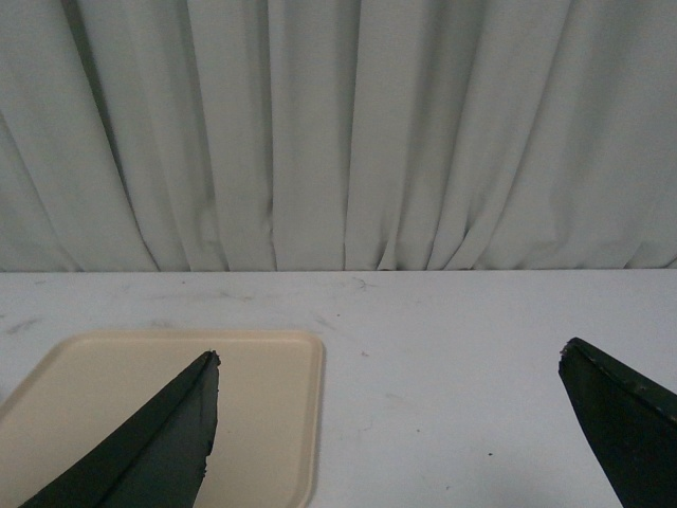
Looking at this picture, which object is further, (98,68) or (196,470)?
(98,68)

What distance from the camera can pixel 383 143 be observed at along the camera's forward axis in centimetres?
49.6

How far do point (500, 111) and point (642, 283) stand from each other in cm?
34.8

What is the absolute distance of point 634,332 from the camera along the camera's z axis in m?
0.506

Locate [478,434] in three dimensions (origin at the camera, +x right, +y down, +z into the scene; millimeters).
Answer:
(128, 161, 385)

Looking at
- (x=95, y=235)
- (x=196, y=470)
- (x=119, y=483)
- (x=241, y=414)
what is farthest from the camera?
(x=95, y=235)

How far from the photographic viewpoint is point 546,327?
517 millimetres

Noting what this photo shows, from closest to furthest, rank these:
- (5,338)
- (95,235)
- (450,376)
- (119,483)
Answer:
(119,483)
(450,376)
(5,338)
(95,235)

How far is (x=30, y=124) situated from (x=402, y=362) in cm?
50.6

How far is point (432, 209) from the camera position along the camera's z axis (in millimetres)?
560

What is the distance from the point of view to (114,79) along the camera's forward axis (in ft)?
1.550

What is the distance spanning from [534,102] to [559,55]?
51 mm

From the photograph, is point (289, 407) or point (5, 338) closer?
point (289, 407)

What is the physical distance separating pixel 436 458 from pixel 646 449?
1.051 feet

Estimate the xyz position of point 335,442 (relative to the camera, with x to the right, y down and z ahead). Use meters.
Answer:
(-0.003, 0.165, 0.377)

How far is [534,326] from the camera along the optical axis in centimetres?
51.9

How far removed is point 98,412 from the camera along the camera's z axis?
1.338 ft

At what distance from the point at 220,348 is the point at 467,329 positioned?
29.5 cm

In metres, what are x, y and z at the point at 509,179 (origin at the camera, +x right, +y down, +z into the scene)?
(0.211, -0.099, 0.520)

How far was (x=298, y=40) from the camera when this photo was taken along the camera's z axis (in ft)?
1.456

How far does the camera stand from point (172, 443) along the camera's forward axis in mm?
76

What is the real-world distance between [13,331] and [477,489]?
0.561 metres

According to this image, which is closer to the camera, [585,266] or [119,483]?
[119,483]
